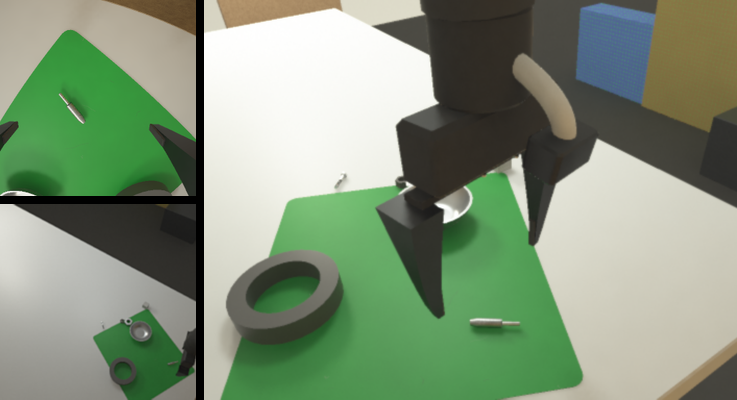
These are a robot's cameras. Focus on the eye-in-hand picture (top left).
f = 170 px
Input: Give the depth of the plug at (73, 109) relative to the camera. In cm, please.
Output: approximately 21.1 cm
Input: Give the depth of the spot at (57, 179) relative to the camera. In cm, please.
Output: approximately 24.8 cm
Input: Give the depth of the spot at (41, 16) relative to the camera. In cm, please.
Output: approximately 18.7 cm
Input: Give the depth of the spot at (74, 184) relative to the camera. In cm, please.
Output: approximately 25.4 cm
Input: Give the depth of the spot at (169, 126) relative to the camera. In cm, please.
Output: approximately 24.2 cm
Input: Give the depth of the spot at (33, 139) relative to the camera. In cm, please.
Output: approximately 22.7 cm
